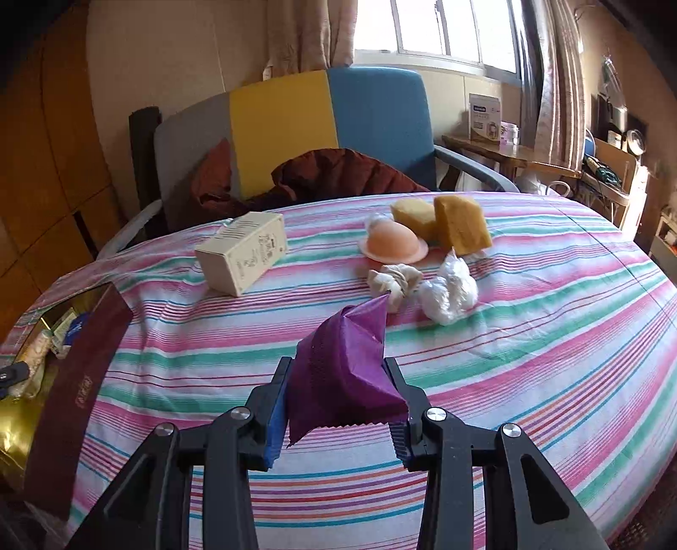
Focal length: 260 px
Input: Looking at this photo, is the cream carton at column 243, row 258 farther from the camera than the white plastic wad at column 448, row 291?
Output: yes
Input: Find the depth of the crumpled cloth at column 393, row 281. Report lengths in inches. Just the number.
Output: 8.4
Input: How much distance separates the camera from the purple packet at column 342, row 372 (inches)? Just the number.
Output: 3.3
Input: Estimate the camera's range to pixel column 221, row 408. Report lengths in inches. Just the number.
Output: 6.2
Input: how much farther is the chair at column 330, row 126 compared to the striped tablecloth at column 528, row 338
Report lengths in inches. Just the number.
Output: 23.7
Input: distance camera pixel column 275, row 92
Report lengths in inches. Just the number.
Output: 27.9
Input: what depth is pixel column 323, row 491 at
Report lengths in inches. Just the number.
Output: 4.4
